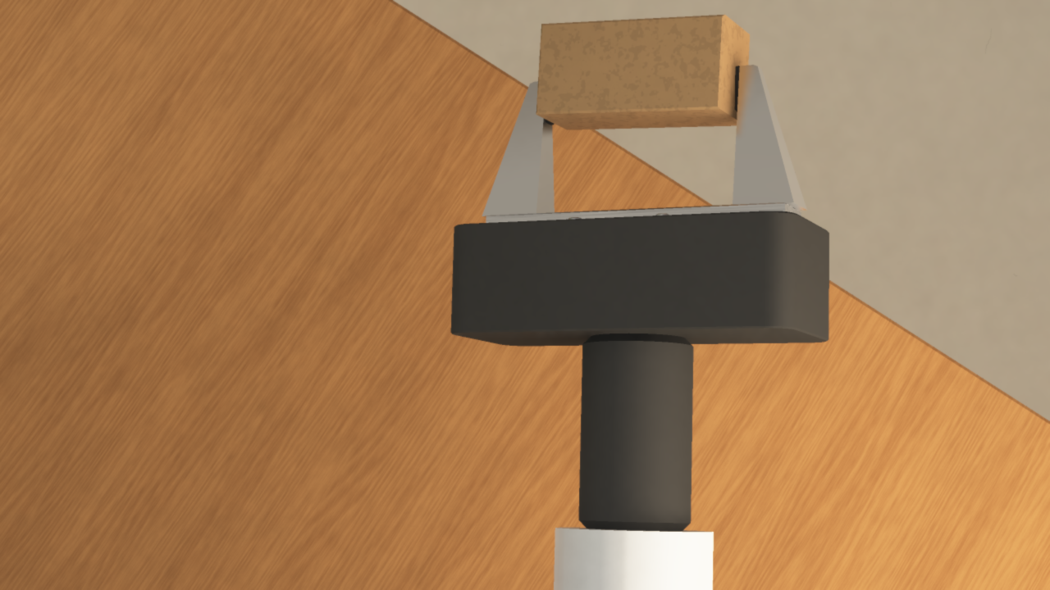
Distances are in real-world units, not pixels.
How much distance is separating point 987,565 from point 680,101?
1.123 ft

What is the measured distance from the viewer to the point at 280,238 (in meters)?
0.883

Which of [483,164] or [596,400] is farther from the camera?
[483,164]

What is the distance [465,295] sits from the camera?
26.58 inches

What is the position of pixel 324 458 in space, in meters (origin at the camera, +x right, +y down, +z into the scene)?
(-0.095, 0.078, 0.866)

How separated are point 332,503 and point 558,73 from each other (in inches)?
10.80

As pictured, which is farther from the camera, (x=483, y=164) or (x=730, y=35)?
(x=483, y=164)

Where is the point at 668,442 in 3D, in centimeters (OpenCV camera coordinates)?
(5.2, 5.3, 65.5)

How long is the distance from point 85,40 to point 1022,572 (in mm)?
524

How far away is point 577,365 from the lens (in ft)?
2.902

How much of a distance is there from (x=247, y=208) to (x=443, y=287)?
0.102 meters

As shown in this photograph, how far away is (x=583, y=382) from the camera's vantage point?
0.670 meters

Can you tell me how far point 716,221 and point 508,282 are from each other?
0.082m

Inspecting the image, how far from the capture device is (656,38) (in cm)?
67.0

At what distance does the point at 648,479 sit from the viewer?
25.63 inches

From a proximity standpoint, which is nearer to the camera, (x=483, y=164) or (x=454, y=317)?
(x=454, y=317)

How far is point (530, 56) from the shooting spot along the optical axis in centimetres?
184.3

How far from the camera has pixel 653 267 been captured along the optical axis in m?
0.646

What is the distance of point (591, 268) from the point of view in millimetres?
655

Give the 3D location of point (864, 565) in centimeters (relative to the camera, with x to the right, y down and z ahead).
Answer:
(16.3, 13.0, 87.9)

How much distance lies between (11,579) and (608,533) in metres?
0.337
